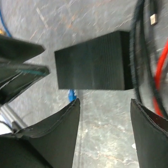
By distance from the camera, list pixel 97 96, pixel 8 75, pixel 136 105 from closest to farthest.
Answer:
1. pixel 136 105
2. pixel 8 75
3. pixel 97 96

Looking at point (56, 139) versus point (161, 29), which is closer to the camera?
point (56, 139)

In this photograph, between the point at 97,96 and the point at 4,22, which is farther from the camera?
the point at 4,22

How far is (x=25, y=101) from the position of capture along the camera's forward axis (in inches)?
19.05

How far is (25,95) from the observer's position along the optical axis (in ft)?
1.57

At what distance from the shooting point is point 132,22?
149 mm

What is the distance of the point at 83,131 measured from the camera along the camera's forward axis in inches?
10.71

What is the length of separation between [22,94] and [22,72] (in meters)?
0.30

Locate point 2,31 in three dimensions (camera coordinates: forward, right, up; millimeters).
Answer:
(579, -284, 187)

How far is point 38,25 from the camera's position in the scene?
0.36 meters

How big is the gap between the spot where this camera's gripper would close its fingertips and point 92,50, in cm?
7.5

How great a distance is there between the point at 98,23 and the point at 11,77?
0.14 m

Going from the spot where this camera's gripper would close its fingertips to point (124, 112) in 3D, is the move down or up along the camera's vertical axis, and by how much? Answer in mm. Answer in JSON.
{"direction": "down", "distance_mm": 20}

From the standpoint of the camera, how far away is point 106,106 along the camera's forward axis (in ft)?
0.72

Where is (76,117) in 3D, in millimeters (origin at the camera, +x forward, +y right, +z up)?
(131, -6, -28)

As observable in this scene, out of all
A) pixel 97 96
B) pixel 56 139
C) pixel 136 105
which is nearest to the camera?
pixel 56 139

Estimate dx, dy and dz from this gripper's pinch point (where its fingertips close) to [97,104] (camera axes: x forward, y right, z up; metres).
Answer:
(0.087, 0.000, -0.014)

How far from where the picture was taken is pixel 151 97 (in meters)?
0.16

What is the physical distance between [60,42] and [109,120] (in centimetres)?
17.3

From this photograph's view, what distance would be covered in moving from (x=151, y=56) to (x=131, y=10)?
60mm

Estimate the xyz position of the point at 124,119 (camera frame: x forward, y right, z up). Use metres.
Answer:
(0.198, 0.054, -0.048)

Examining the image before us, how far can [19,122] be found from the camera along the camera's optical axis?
557mm

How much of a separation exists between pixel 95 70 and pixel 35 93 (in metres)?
0.27

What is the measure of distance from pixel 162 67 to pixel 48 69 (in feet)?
0.52

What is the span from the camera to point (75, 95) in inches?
10.34

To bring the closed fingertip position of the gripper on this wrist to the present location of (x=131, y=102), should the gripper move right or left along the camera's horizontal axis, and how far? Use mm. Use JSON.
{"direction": "right", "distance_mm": 23}
